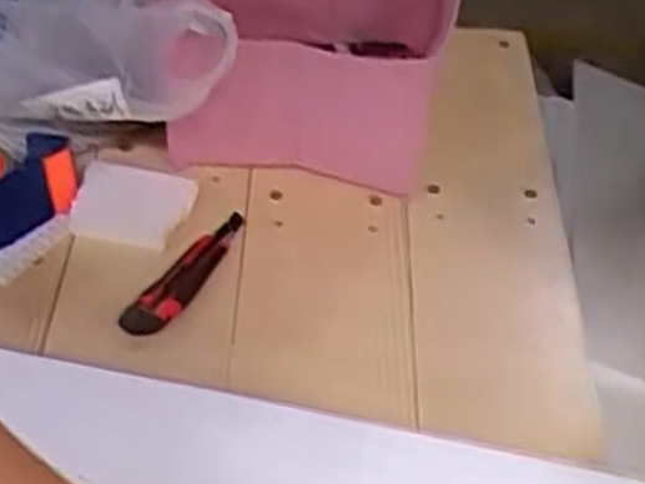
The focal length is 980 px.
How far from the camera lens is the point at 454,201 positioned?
39.25 inches

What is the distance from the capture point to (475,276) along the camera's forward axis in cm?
98.9

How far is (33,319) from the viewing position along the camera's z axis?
863mm

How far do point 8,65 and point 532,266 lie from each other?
0.540 m

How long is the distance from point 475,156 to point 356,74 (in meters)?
0.208

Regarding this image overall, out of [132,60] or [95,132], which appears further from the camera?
[95,132]

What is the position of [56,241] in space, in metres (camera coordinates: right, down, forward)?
(-0.249, 0.000, 0.925)

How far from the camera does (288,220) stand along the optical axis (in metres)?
0.979

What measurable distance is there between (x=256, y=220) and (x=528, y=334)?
28.8cm

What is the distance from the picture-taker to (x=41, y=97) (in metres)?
0.897

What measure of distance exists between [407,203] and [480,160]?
94 mm

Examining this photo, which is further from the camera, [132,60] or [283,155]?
[283,155]

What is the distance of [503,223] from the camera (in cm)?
99.4

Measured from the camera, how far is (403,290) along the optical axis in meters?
0.938

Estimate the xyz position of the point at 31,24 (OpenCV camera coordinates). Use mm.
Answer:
(-267, -200, 916)

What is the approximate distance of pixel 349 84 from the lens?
87.2cm

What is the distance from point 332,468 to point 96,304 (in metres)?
0.275

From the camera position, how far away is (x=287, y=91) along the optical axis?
0.897 metres

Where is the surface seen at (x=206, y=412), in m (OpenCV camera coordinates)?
(-0.092, 0.135, 0.772)

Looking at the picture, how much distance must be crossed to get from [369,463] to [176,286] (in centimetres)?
26.4
